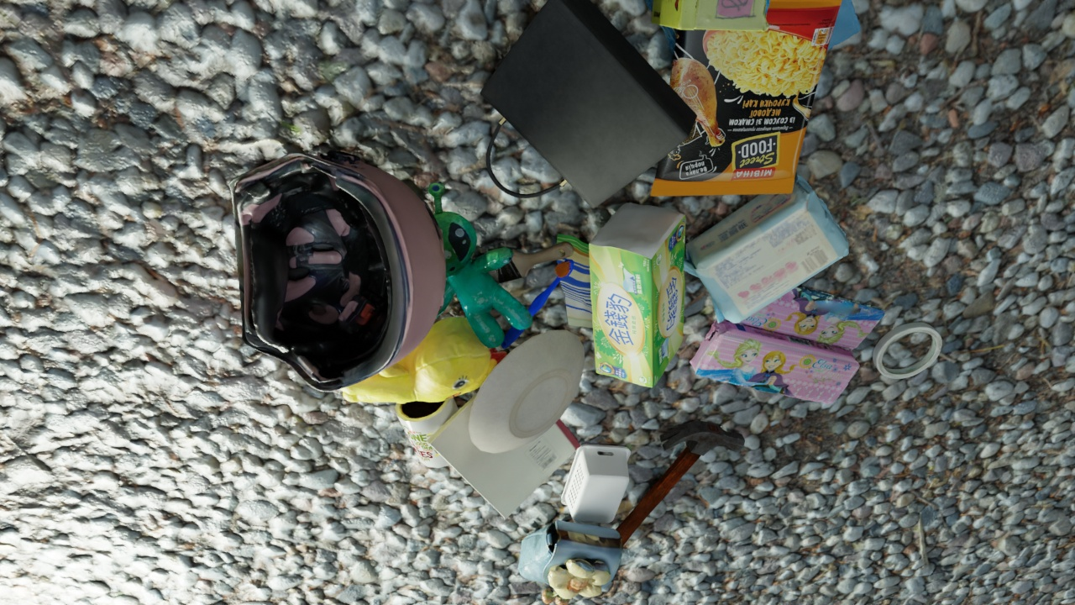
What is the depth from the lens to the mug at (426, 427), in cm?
101.6
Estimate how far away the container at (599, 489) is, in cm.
114.1
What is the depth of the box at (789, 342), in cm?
103.0
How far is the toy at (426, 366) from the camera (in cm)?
93.0
